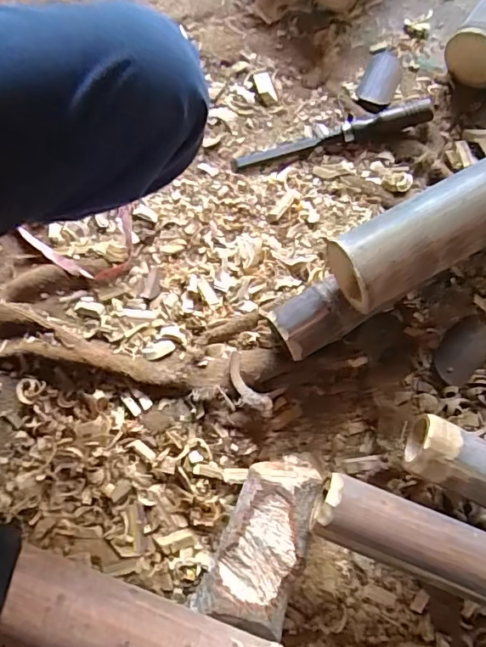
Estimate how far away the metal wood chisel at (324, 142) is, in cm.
59.3
